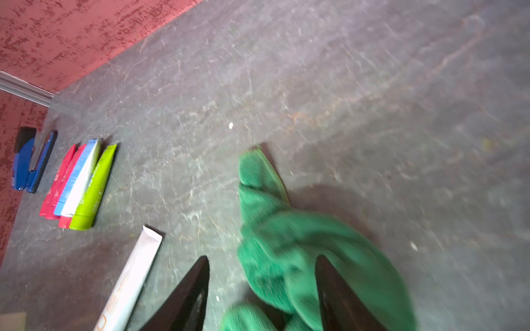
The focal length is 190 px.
Teleop check — nudging the hand 6 centimetres forward, would it still be short of the tube at pixel column 116, row 312?
Yes.
Test item: indicate whether the tube at pixel column 116, row 312 is located left or right of the gripper. Use a full sentence.
The tube at pixel column 116, row 312 is positioned to the gripper's left.
